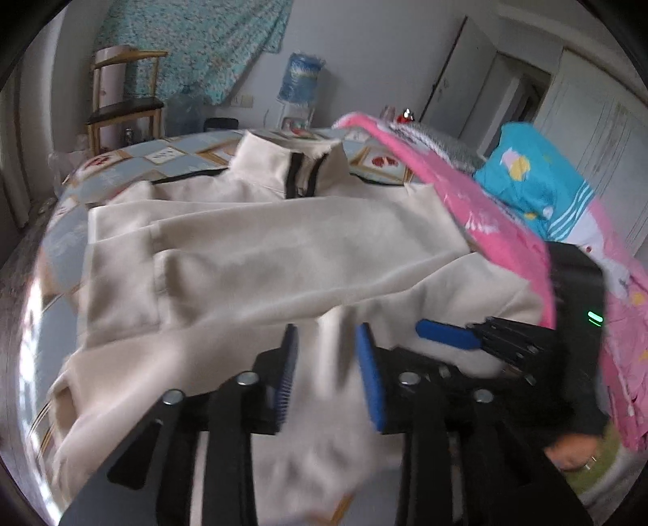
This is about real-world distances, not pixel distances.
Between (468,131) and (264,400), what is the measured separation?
11.443ft

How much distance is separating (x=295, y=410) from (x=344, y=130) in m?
0.68

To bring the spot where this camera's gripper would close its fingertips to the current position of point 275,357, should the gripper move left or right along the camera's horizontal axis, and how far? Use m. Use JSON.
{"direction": "left", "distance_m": 0.020}

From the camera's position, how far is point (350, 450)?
12.5 centimetres

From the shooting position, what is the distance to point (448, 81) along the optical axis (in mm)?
1713

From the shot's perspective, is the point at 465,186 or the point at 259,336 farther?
the point at 465,186

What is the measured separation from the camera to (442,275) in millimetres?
244

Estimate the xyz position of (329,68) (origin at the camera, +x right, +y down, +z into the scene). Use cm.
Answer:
(3.8, -155.8, 143.7)

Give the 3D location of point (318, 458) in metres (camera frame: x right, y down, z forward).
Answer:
(-0.003, 0.111, 0.118)

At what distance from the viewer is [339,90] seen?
63.38 inches

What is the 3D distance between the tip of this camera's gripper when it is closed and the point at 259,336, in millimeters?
49

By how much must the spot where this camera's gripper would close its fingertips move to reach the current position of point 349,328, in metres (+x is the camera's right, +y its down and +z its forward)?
(0.019, 0.006, 0.045)

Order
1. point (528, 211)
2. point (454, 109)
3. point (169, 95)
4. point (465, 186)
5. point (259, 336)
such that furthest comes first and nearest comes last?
point (454, 109) > point (169, 95) > point (528, 211) > point (465, 186) > point (259, 336)

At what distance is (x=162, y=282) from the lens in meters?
0.15

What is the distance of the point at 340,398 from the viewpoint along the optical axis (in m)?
0.14

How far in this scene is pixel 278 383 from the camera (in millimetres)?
80

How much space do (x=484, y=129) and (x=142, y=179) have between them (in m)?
3.75

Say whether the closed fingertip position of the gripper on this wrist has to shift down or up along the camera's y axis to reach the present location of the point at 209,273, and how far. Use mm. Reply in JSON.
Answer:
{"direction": "up", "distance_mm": 34}

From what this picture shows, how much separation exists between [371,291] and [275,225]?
0.385 feet

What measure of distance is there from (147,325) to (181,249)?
0.08 metres

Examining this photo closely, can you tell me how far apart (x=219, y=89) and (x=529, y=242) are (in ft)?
6.22

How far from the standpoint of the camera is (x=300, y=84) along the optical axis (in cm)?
133.6

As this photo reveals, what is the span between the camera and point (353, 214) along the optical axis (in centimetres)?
29.9

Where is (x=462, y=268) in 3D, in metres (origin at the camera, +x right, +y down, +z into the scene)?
(0.165, -0.005, 0.265)

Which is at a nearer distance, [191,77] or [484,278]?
[484,278]

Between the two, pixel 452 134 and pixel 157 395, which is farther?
pixel 452 134

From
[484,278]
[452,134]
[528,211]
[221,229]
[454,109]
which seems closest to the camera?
[221,229]
